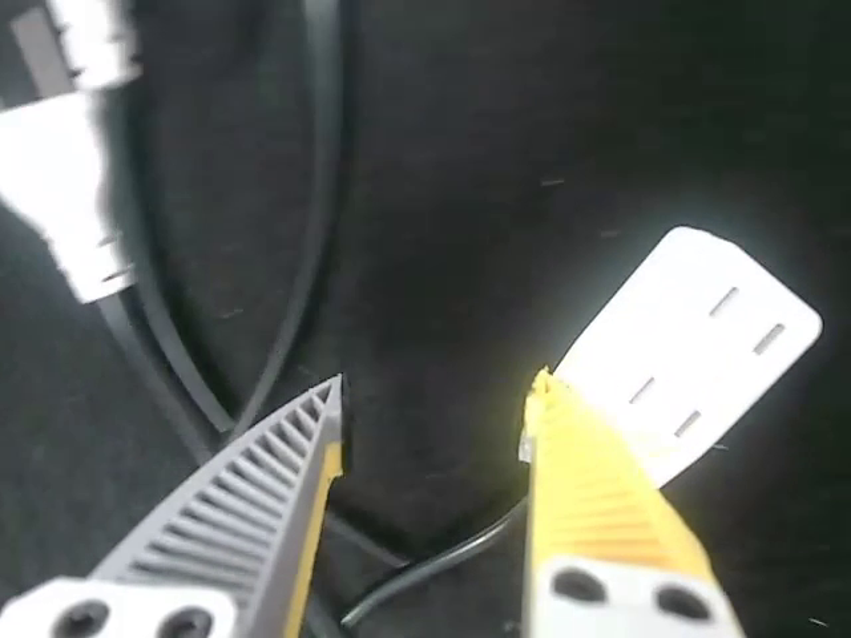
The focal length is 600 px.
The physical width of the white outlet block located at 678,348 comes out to 4.2 centimetres.
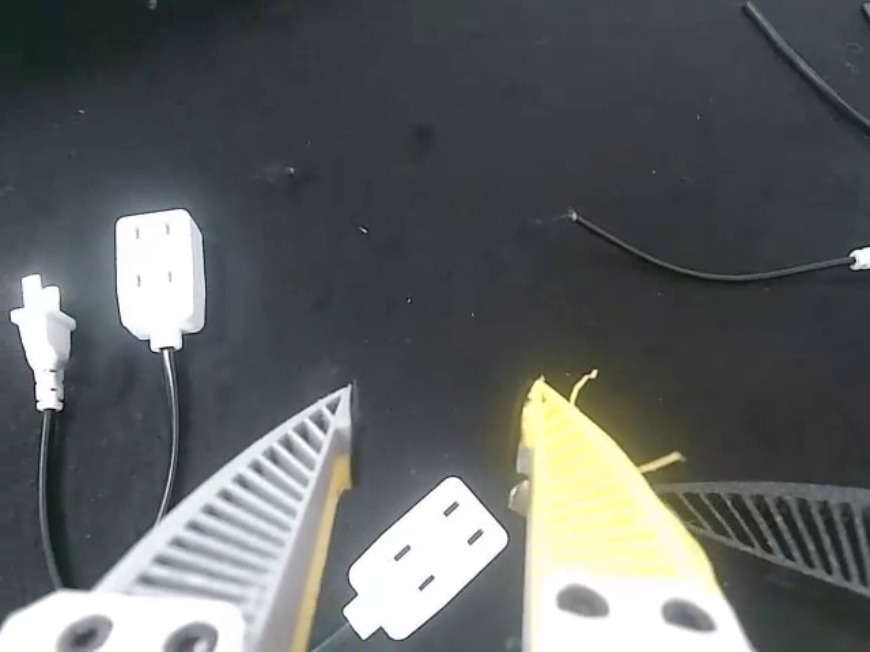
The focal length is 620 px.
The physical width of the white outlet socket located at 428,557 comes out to 3.2 centimetres.
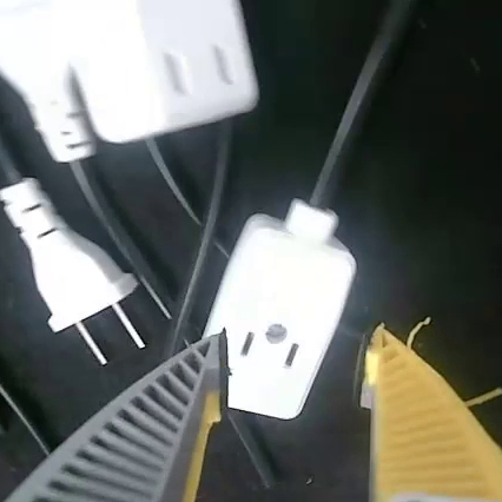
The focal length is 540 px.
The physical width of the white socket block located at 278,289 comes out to 3.2 centimetres.
